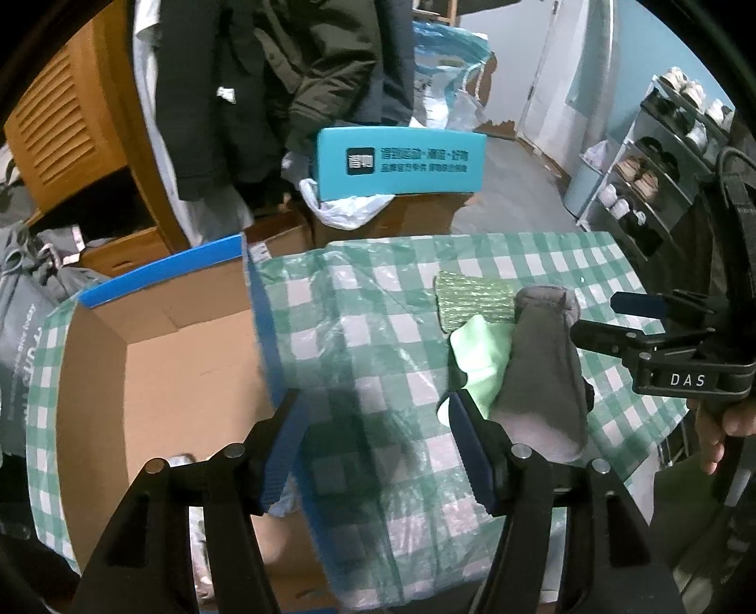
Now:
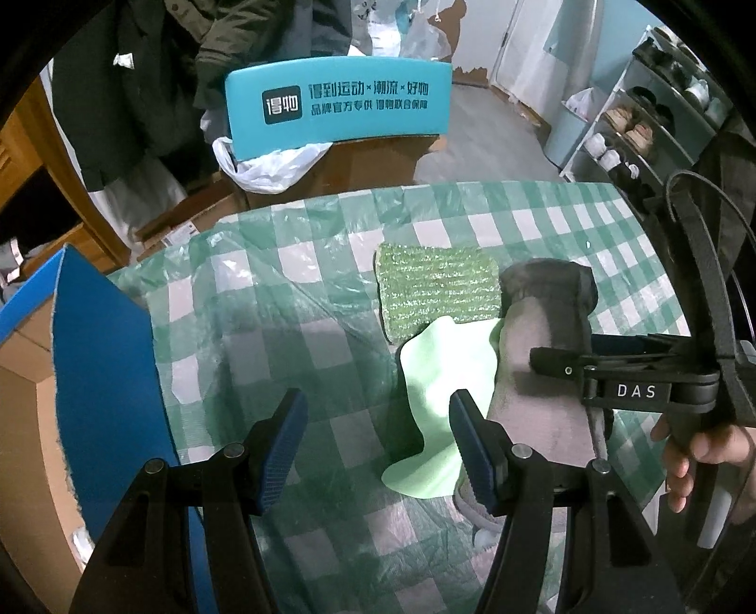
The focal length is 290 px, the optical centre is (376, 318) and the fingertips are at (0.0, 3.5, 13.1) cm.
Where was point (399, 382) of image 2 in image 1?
[450, 356]
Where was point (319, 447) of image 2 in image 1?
[399, 390]
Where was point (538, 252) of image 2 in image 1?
[542, 283]
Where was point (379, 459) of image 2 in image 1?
[436, 402]
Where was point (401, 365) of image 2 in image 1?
[451, 346]
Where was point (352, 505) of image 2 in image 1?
[418, 431]
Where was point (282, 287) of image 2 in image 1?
[377, 291]
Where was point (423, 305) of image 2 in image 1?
[465, 310]
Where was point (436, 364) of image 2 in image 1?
[473, 347]
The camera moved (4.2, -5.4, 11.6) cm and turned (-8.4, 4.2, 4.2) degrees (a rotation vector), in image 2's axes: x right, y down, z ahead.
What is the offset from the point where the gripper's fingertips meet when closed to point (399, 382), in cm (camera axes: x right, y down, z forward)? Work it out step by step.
In image 1: (450, 356)
Lens distortion: small
Without the rotation = (450, 356) rotated by (8.4, -4.2, -4.2) degrees = (428, 308)
Disparity in y = 308 - 382 = -74 px
Pixels from centre = 308 - 318 = -10 px
Depth = (focal length · move down - pixels from centre · move ahead) / disparity = (290 · (-5.4) - (-10) · 11.6) / (-74) = (-1566 - (-116)) / (-74) = -1450 / (-74) = 19.6 cm
Right of the camera = (x - centre x) · depth / focal length = (399 - 376) · 19.6 / 290 = 1.6 cm
Down from the camera = (y - centre y) · depth / focal length = (382 - 318) · 19.6 / 290 = 4.3 cm
Offset = (right, down, depth) - fingertips = (1.6, 4.3, 19.6) - (0.0, 3.5, 13.1) = (1.6, 0.8, 6.5) cm
Is that point where the fingertips would close? no
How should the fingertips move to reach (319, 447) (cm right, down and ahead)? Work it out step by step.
In image 1: (399, 390)
Lens distortion: too large to triangulate
Depth by eye ≈ 16.8 cm
Right of the camera ≈ -3.6 cm
Down from the camera ≈ 8.1 cm
Offset = (right, down, depth) - fingertips = (-3.6, 8.1, 16.8) - (0.0, 3.5, 13.1) = (-3.6, 4.6, 3.7) cm
Is that point where the fingertips would close? no
